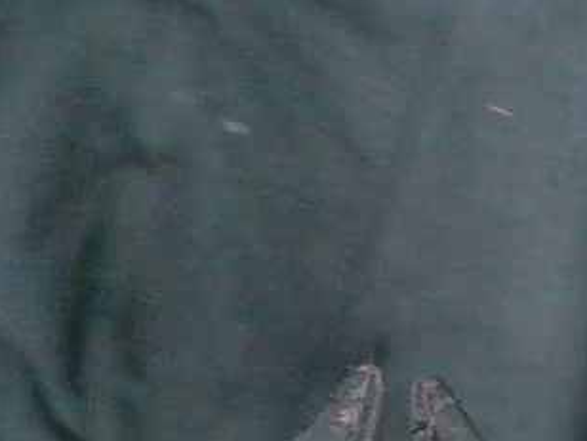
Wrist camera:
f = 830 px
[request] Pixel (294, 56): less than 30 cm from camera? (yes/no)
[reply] yes
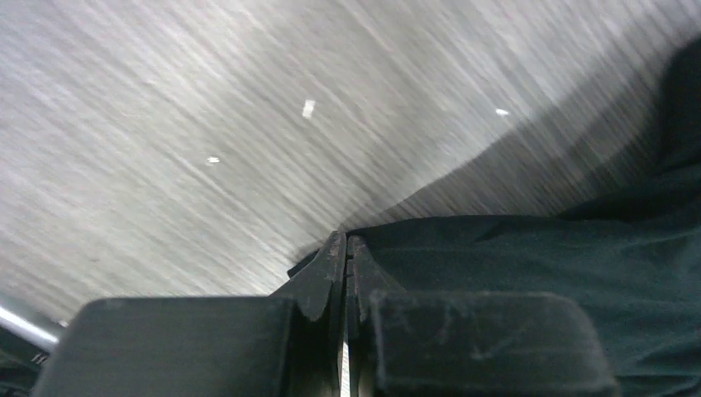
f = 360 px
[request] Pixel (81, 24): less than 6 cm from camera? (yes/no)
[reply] no
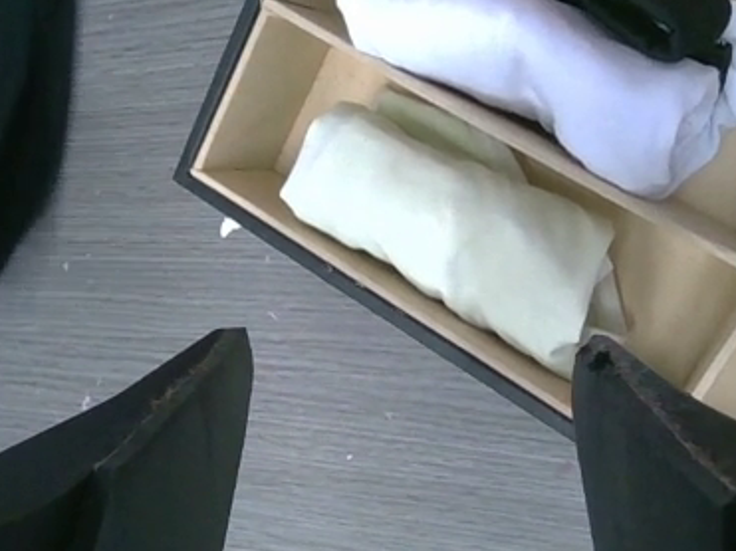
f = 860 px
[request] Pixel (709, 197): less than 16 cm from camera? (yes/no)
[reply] no
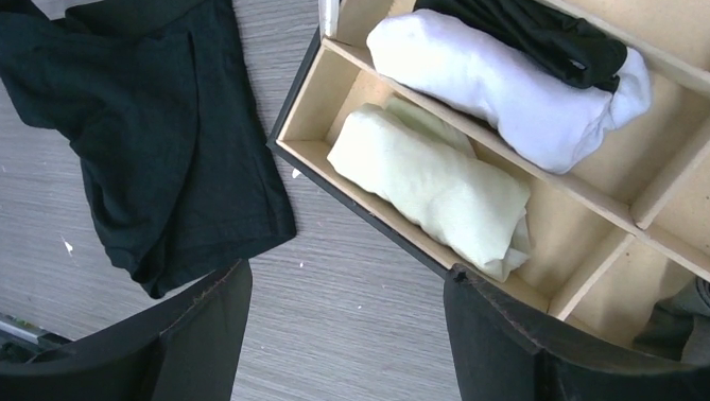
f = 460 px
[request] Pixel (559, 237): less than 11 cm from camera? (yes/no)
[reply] no
